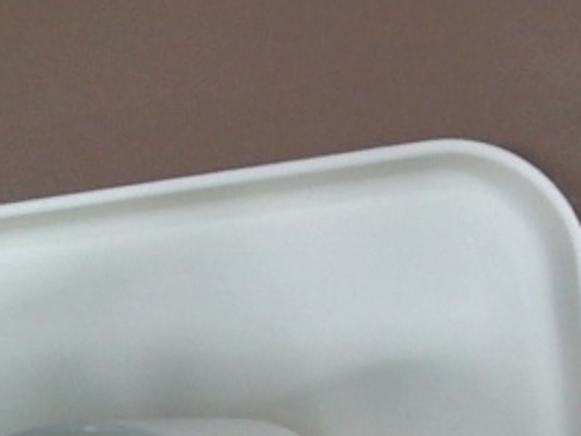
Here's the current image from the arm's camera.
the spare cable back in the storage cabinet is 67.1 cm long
[request] Report the depth value at the spot at pixel (517, 156). Use cm. Answer in JSON.
[reply] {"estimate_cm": 20.5}
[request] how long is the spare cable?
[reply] 67.1 cm
[request] Estimate the real-world distance between the spot at pixel (191, 104) and the spot at pixel (273, 402). Use cm. Answer in JSON.
[reply] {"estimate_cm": 7.9}
[request] The spot at pixel (193, 296) closer than 10 cm to the lens? Answer in JSON.
[reply] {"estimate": false}
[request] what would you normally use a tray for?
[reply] holding or carrying items
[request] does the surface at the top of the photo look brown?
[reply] Yes, it looks brown.
[request] Measure the tray at pixel (448, 285) to the spot at pixel (126, 227), straight line. Use cm. Answer in JSON.
[reply] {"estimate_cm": 8.4}
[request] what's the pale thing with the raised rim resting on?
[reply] It's resting on a plain brown surface.
